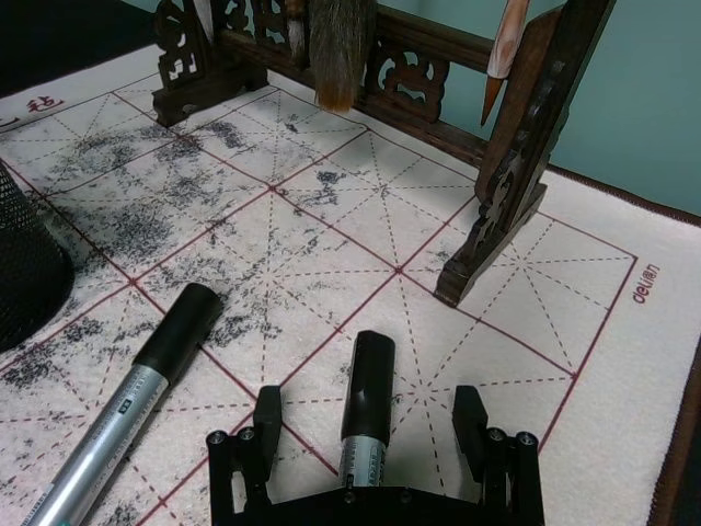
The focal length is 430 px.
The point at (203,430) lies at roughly 17.9 centimeters from the camera.
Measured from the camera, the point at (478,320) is 21.9 centimeters away.
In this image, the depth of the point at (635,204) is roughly 27.7 centimeters.
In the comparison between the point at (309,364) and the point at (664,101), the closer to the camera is the point at (309,364).
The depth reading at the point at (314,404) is 18.8 centimeters.
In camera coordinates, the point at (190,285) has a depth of 20.9 centimeters.
